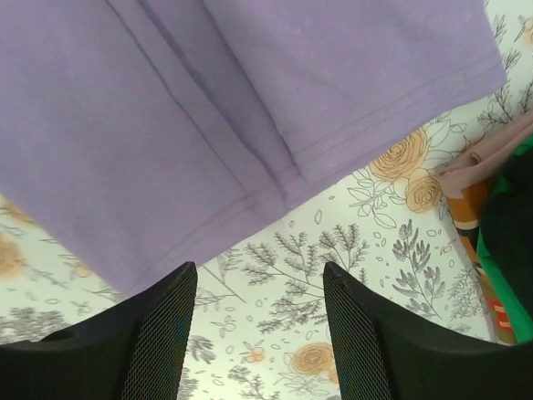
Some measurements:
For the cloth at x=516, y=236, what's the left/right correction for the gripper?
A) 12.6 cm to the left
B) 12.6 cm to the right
B
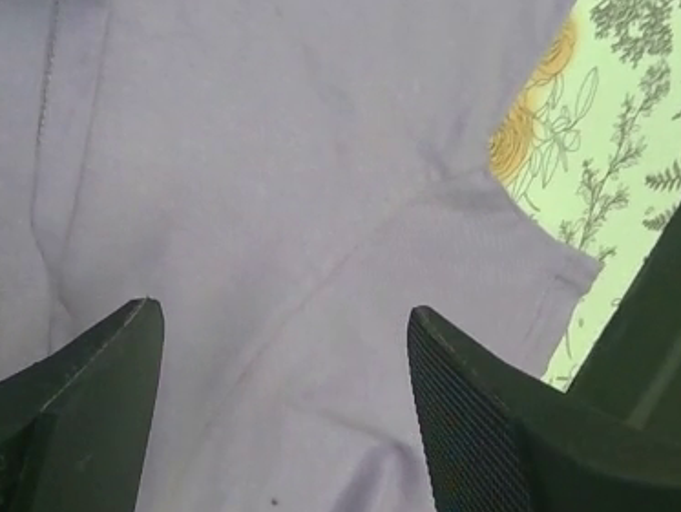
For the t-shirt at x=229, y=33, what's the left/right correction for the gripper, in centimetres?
1.6 cm to the left.
